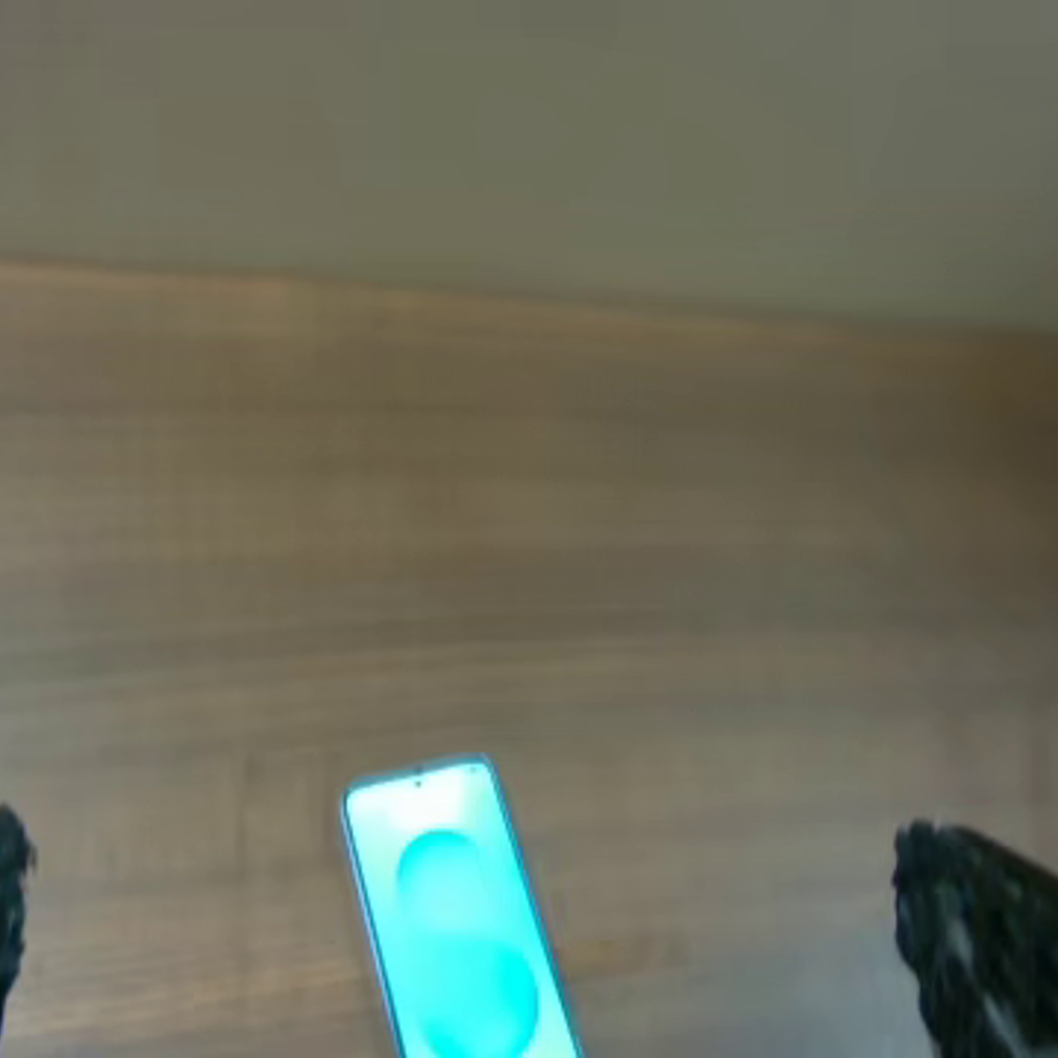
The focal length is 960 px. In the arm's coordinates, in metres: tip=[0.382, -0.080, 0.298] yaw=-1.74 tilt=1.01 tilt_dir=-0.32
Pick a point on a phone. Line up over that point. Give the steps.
Phone: at (454, 921)
Spot straight below the gripper: (267, 1032)
Error right in the picture ~ 0.069 m
Error up in the picture ~ 0.041 m
Picture right, in the arm's axes = (cos(yaw), sin(yaw)) = (cos(-1.74), sin(-1.74)) = (-0.168, -0.986)
Picture up, in the arm's axes = (-sin(yaw), cos(yaw)) = (0.986, -0.168)
Move = error right * picture right + error up * picture up = 0.069 * (-0.168, -0.986) + 0.041 * (0.986, -0.168) = (0.029, -0.075) m
New position = tip + move = (0.382, -0.080) + (0.029, -0.075) = (0.411, -0.155) m
Length of the move = sqrt(0.029**2 + (-0.075)**2) = 0.080 m
Lined up before the move (within 0.02 m)? 0.080 >= 0.02, so no
